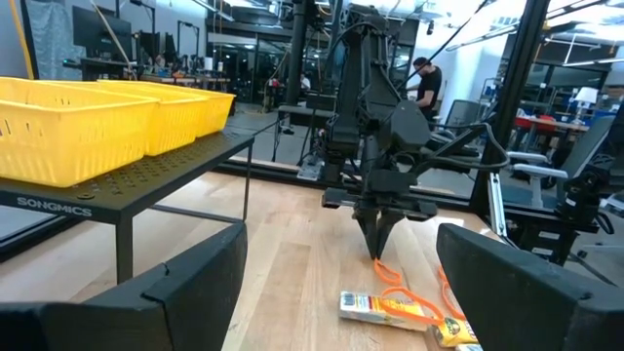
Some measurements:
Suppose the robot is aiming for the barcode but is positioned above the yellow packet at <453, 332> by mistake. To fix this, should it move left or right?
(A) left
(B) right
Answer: (A) left
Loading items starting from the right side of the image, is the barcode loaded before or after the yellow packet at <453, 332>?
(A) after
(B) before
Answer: (A) after
